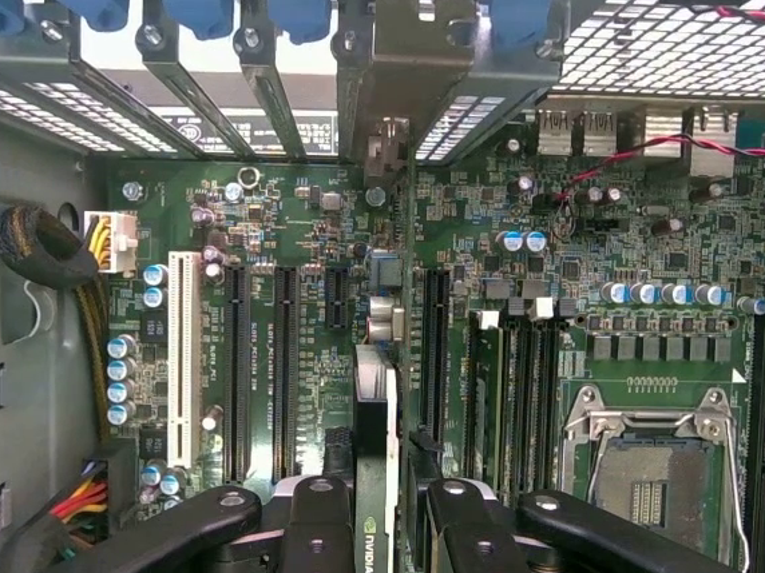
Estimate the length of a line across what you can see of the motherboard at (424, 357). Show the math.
True size ≈ 27.2 cm
Edges: (112, 361), (754, 354)
Size in pixels = √((754 - 112)² + (361 - 354)²) = 642 px
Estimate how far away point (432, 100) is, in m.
0.127
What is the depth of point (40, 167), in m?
0.180
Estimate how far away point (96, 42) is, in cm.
10.9
